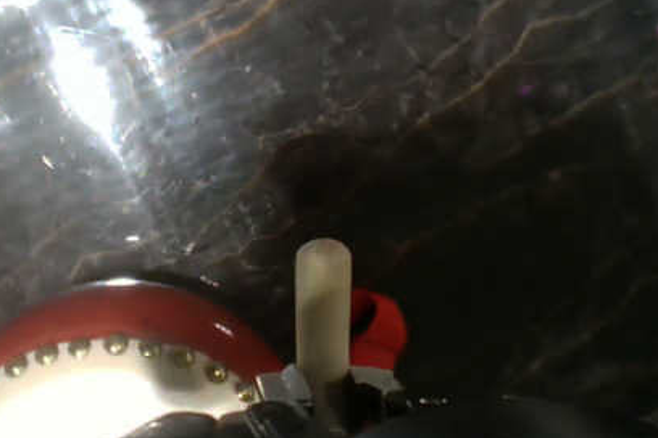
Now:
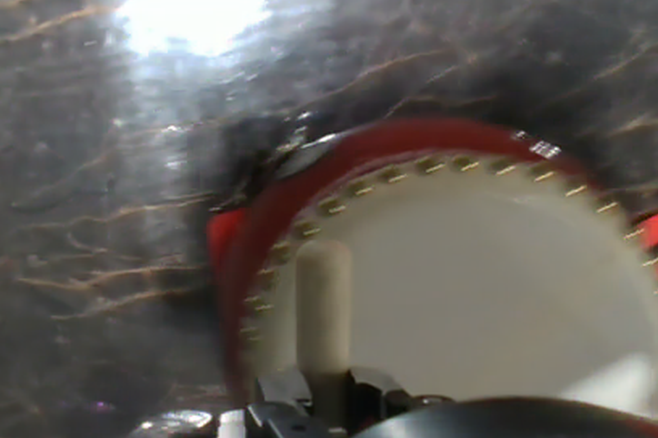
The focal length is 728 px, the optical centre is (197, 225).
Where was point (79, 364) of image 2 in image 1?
out of view
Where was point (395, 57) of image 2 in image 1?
[56, 229]
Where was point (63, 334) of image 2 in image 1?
out of view
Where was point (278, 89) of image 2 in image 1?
out of view
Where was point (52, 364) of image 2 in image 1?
out of view
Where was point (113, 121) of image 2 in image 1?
out of view
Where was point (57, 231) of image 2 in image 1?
out of view
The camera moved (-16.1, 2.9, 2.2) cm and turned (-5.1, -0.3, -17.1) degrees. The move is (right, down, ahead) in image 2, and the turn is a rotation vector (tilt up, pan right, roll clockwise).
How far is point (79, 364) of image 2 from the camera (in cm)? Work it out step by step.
Match in image 1: out of view, so can't triangulate
Estimated depth ~ 40.0 cm
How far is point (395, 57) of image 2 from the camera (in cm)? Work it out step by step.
Match in image 1: (56, 229)
Lens distortion: small
With the camera's turn undone = (56, 229) rotated by (5.1, 0.3, 17.1) degrees = (74, 124)
Parallax in x = 74 - 395 = -321 px
Pixels from centre = 74 - 197 = -123 px
Depth = (focal length * move right - pixels from centre * move ahead) / parallax = (728 * (-16.1) - (-123) * 2.2) / (-321) = (-11720.8 - (-270.6)) / (-321) = -11450.2 / (-321) = 35.7 cm
